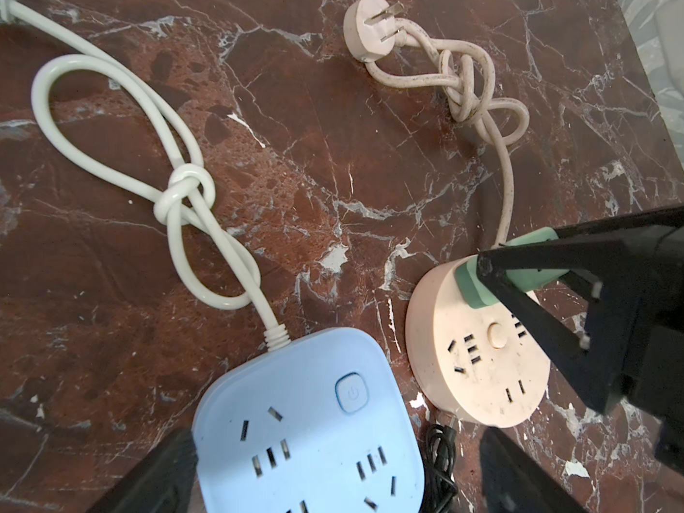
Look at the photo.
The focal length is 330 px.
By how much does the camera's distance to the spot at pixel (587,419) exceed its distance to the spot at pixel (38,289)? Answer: Just about 12.7 centimetres.
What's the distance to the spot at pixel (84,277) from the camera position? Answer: 15.0 centimetres.
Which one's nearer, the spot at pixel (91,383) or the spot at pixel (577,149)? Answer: The spot at pixel (91,383) is closer.
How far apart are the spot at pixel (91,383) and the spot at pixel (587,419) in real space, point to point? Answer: I get 34.6 centimetres.
